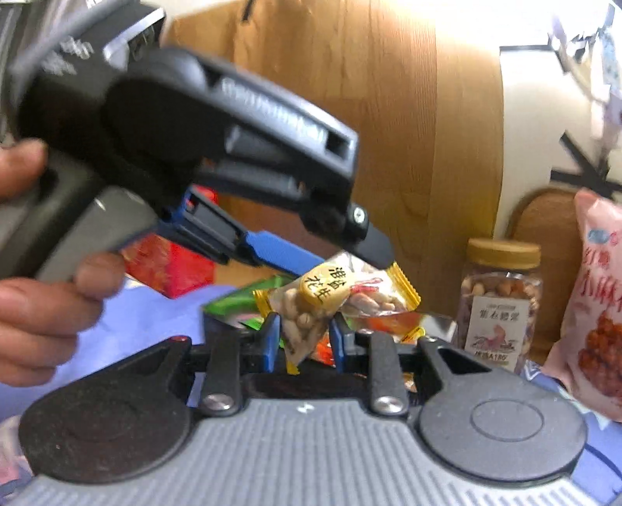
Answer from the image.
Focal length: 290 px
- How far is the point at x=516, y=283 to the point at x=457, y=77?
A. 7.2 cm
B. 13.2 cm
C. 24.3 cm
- C. 24.3 cm
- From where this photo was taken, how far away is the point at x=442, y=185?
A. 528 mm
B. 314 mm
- B. 314 mm
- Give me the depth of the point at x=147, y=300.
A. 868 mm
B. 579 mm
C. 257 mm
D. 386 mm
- D. 386 mm
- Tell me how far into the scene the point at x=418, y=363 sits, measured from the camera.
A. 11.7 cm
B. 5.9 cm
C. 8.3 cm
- C. 8.3 cm
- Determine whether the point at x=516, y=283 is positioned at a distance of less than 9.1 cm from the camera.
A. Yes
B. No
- B. No
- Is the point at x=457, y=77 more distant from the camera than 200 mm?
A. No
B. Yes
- B. Yes
